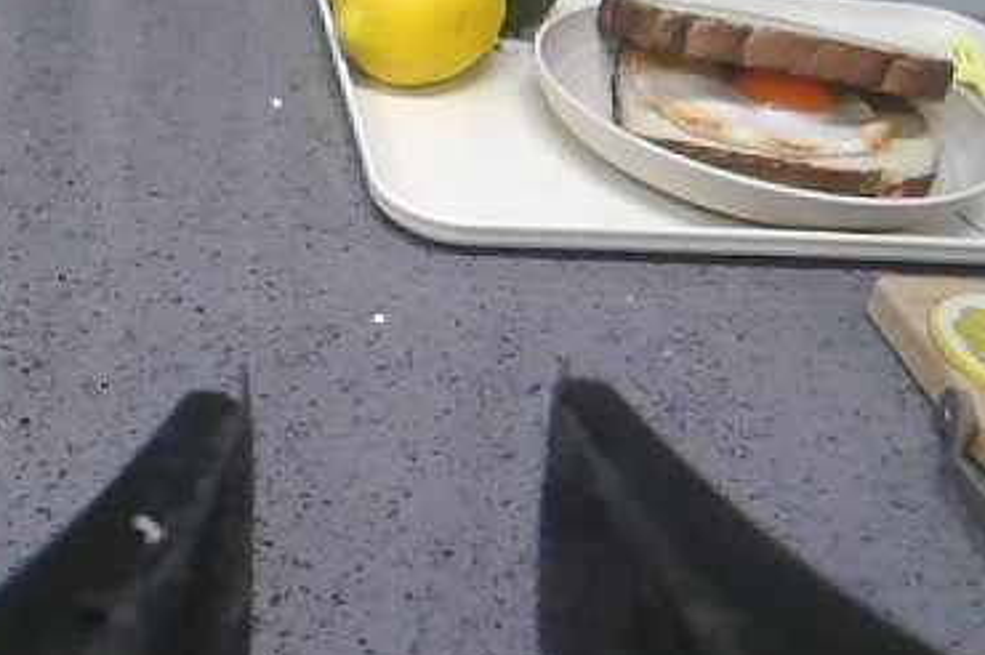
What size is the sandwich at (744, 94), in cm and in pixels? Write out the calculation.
True size ≈ 13.7 cm
Endpoints: (613, 65), (938, 137)
Size in pixels = √((938 − 613)² + (137 − 65)²) = 333 px
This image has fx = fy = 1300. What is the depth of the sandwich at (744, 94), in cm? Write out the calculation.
Distance = focal length × true size ÷ size in pixels = 1300 × 13.7 ÷ 333 = 53.5 cm
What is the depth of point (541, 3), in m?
0.622
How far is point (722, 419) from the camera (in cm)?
38.9
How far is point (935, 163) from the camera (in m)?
0.529
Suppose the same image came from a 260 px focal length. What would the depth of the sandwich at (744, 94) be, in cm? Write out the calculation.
Distance = focal length × true size ÷ size in pixels = 260 × 13.7 ÷ 333 = 10.7 cm
